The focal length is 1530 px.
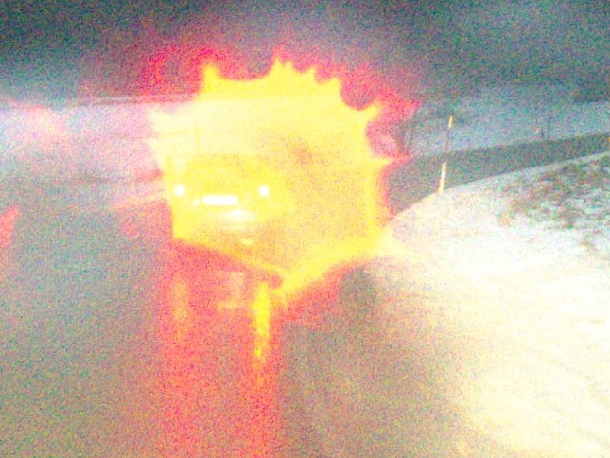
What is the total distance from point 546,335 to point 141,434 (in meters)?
6.16

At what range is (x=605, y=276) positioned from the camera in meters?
19.0

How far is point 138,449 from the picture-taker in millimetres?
8321

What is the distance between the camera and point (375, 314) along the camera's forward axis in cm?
1582

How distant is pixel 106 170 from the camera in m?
22.7

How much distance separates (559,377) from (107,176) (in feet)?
39.3

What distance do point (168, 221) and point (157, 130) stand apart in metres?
1.31

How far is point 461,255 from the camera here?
24.4 m

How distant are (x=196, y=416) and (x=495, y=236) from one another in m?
18.5

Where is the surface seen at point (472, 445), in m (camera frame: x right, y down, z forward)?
(0.94, 1.16, 8.84)

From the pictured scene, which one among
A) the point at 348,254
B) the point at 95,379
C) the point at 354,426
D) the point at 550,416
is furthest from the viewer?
the point at 348,254

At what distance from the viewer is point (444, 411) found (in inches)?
396

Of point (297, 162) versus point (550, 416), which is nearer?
point (550, 416)

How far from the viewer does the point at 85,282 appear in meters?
18.3

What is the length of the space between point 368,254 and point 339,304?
300 inches

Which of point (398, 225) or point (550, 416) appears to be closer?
point (550, 416)

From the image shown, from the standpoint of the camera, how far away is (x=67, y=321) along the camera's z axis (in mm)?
14371

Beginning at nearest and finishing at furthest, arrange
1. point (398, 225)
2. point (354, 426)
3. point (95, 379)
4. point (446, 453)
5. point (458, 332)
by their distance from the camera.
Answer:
point (446, 453) < point (354, 426) < point (95, 379) < point (458, 332) < point (398, 225)

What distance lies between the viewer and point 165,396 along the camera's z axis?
1006 cm

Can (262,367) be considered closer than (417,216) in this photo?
Yes

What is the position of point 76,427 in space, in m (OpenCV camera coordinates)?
(-1.33, 1.10, 8.84)

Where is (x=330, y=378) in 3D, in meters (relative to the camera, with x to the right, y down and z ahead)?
(0.18, 1.04, 11.22)

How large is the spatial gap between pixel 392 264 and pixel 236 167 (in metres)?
2.66
